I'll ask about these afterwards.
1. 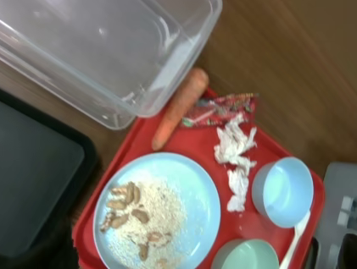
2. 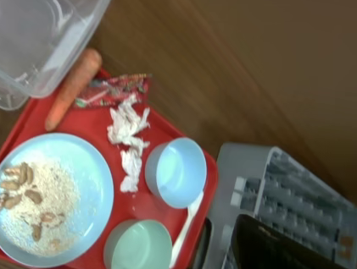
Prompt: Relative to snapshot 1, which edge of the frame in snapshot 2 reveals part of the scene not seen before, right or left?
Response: right

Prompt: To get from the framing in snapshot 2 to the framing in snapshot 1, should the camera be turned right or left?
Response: left

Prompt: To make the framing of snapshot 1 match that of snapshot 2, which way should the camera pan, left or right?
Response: right

